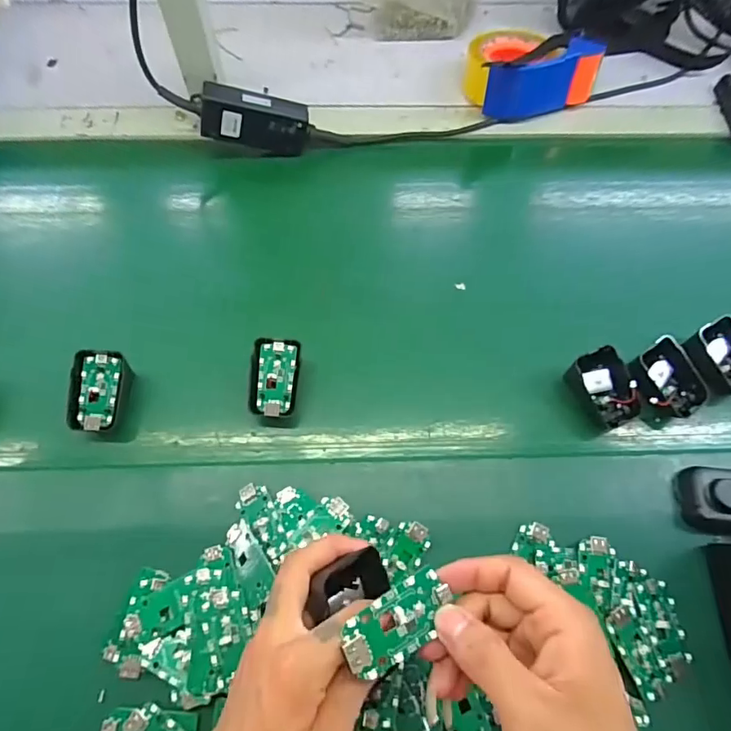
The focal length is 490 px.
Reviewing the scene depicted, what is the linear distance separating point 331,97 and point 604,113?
35.0cm

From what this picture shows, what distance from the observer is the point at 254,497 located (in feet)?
1.31

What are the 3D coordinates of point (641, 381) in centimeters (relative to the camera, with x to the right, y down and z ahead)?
(24.8, 1.4, 44.1)

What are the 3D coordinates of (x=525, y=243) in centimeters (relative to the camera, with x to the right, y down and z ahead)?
(23.9, -18.2, 73.3)

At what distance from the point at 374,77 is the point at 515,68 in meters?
0.19

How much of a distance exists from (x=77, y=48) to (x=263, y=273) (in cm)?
39.5

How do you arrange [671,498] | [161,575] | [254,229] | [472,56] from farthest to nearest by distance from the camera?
[254,229]
[472,56]
[671,498]
[161,575]

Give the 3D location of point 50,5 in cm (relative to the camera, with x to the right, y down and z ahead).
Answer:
(-46.8, -53.6, 73.1)

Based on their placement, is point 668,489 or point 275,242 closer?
point 668,489

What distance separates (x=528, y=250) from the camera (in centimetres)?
74.1

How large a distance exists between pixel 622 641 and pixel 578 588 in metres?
0.04

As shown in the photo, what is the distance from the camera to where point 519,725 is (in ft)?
0.70

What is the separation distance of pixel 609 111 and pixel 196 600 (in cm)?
70.7

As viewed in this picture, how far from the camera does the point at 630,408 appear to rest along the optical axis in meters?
0.44

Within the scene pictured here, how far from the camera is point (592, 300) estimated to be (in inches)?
29.49

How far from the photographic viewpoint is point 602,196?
1.894 feet

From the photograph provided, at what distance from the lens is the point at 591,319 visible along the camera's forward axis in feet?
2.48

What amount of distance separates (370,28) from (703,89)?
0.46 metres

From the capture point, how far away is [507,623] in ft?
0.85

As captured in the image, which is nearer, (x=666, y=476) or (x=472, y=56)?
(x=666, y=476)

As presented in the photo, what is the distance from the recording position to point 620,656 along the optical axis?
35.9 cm

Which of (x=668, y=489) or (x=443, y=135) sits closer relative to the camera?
(x=668, y=489)

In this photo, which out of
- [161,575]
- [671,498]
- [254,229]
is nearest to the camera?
[161,575]
